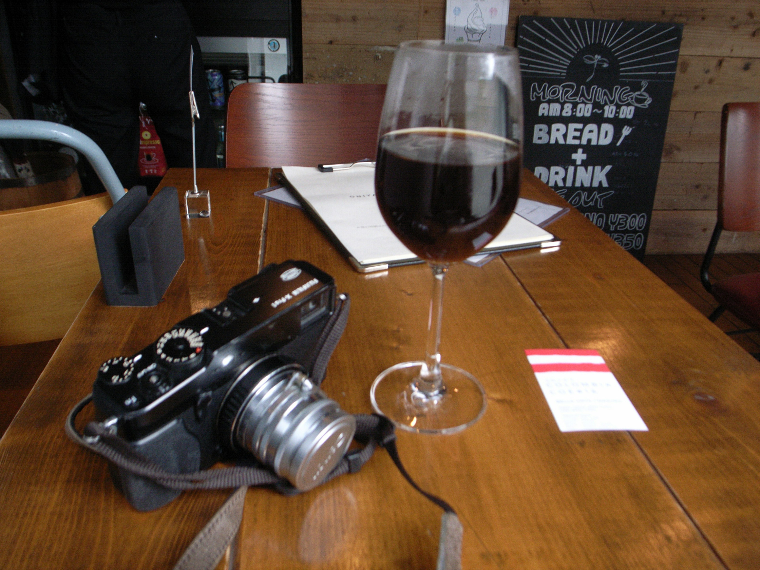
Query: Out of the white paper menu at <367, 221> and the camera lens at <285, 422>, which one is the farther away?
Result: The white paper menu
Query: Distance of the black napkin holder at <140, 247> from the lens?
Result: About 19.7 inches
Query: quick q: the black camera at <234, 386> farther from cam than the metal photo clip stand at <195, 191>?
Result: No
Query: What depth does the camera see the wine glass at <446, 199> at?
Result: About 14.9 inches
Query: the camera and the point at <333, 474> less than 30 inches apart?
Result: Yes
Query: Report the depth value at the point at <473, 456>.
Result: About 15.5 inches
